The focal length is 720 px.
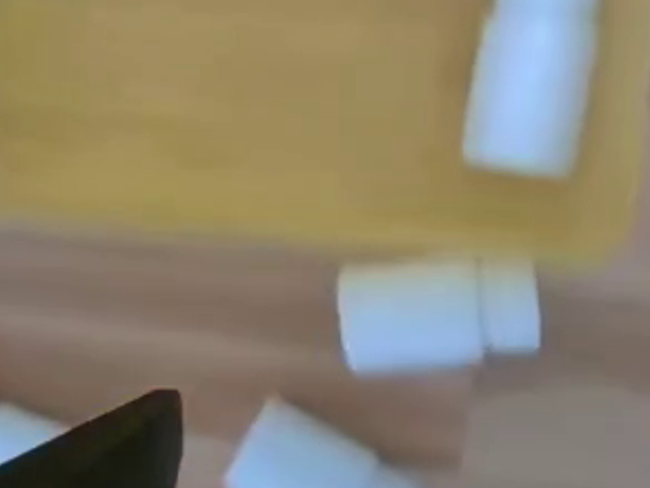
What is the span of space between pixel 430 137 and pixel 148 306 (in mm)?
135

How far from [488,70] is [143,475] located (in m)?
0.19

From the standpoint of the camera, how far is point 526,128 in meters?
0.24

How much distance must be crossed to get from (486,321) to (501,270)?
0.02 metres

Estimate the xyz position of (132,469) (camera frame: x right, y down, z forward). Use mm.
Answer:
(-23, 27, 88)

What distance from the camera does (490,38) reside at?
0.24 metres

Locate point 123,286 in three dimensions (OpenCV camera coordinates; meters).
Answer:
(-0.084, 0.018, 0.306)

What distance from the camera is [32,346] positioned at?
0.32 meters

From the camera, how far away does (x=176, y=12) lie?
11.36 inches

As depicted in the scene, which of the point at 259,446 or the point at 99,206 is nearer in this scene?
the point at 259,446

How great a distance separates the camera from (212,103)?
291 mm

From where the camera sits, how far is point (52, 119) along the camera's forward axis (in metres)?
0.30

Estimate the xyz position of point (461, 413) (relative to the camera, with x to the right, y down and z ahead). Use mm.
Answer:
(57, 70, 293)

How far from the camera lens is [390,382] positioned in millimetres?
295

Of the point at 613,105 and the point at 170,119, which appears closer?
the point at 613,105

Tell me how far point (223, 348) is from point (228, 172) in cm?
7.3

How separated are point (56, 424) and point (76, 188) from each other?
10.0 cm

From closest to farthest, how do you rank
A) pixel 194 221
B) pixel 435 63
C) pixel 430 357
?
pixel 430 357 → pixel 435 63 → pixel 194 221

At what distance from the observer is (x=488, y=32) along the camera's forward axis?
241mm

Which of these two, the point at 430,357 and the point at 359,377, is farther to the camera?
the point at 359,377

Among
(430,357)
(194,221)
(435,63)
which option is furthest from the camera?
(194,221)

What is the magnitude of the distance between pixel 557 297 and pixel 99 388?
0.20 meters

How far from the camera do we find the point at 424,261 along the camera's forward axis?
0.26m
